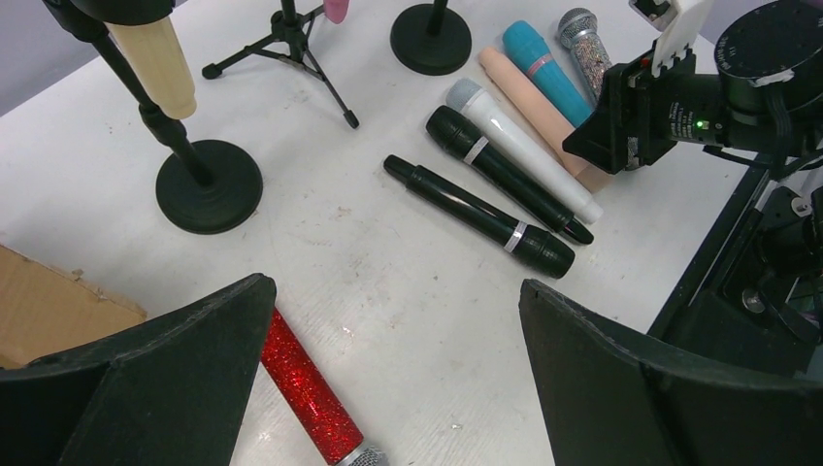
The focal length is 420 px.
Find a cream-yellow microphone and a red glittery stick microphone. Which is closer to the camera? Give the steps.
Cream-yellow microphone: pixel (147, 41), depth ~ 23.3 cm
Red glittery stick microphone: pixel (307, 392), depth ~ 38.1 cm
Depths: 23.3 < 38.1
Closer to the camera: cream-yellow microphone
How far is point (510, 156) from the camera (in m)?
0.50
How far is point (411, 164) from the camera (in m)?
0.48
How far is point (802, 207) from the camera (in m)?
0.55
